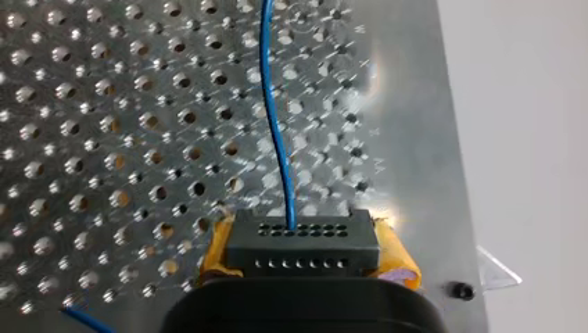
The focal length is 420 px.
How far from the camera would you say the single black connector located at 301,243 is (cm)? Answer in JSON. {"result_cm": 11.2}
Report the depth value at the spot at pixel 567,217. In cm, please. Answer in JSON. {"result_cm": 26.6}
What is the distance between the camera and the spot at pixel 383,120 (cm)? Answer in JSON. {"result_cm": 24.0}
Identify the one closer to the camera: the spot at pixel 366,262 or the spot at pixel 364,79. Answer in JSON. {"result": "spot at pixel 366,262"}
camera to the spot at pixel 225,196 distance pls
In cm, please. Answer in JSON. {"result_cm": 22.7}
For this image, determine the depth of the spot at pixel 351,154. In cm, please. Answer in JSON. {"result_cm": 23.6}
